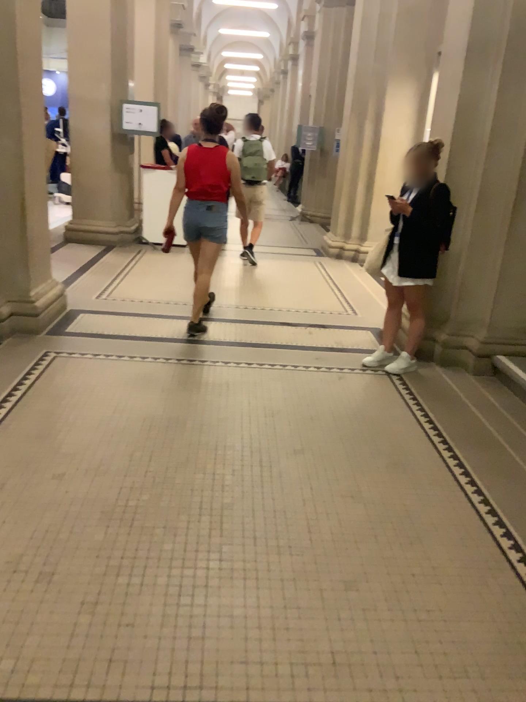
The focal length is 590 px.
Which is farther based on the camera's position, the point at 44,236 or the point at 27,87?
the point at 44,236

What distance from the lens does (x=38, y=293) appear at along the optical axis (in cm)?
438

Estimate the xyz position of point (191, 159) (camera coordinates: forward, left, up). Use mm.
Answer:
(4316, 517, 1356)

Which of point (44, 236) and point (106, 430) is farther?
point (44, 236)

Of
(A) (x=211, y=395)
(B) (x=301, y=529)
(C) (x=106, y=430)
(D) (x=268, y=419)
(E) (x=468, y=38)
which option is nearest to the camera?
(B) (x=301, y=529)

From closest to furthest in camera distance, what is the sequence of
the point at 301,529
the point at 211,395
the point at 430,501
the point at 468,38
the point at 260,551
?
the point at 260,551 → the point at 301,529 → the point at 430,501 → the point at 211,395 → the point at 468,38

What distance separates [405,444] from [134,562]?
63.2 inches

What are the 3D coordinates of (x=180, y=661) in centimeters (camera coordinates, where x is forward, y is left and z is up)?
(171, 24, -92)

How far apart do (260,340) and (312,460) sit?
179 centimetres

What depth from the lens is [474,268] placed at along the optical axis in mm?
4195

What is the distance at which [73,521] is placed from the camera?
7.45 feet

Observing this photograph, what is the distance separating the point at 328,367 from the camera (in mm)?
4098

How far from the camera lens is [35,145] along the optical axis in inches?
162

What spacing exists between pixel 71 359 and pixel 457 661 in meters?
2.97

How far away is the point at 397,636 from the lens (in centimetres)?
185

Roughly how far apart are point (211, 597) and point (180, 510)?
0.51 meters

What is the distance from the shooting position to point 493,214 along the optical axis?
4.02 m

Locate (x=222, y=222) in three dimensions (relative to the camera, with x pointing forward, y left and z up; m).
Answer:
(4.45, 0.30, 0.92)

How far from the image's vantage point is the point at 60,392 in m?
3.41

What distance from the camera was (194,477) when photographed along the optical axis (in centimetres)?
264

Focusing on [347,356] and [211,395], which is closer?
[211,395]

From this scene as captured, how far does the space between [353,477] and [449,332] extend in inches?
81.3

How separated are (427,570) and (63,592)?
1279mm
